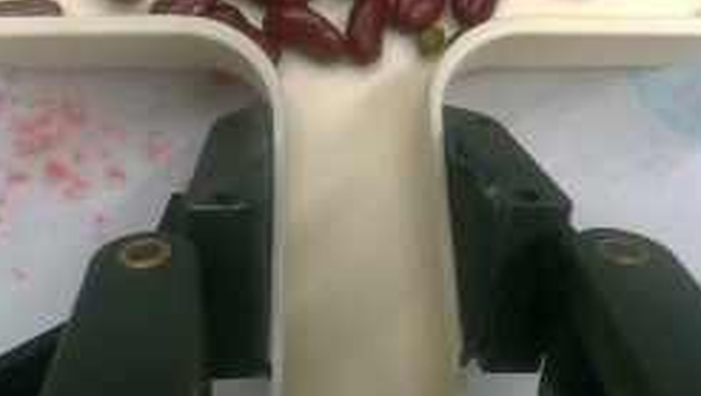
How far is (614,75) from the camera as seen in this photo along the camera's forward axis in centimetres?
11.9

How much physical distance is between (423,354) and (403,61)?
0.048 metres

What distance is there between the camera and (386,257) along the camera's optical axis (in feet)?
0.325

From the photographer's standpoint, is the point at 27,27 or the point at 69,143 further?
the point at 69,143

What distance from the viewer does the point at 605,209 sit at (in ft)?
0.373

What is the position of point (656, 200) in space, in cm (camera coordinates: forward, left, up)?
(11.5, -5.5, -0.1)

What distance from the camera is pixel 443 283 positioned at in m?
0.092

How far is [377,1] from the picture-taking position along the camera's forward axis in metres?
0.103

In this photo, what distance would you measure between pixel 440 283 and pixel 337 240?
1.7 centimetres

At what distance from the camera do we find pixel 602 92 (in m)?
0.118

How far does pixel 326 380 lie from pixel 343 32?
5.7 centimetres

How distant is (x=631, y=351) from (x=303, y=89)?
66 millimetres

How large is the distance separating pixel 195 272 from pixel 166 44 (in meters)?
0.040

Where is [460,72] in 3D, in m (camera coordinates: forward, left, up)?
(0.101, -0.018, 0.020)

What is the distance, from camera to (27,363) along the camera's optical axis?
6.0 centimetres

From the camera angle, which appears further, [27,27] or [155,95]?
[155,95]

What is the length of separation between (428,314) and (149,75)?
0.065 metres

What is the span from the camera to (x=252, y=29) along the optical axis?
0.101 meters

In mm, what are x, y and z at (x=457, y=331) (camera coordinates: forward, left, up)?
(88, -15, -19)

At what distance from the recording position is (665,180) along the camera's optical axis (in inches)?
4.56
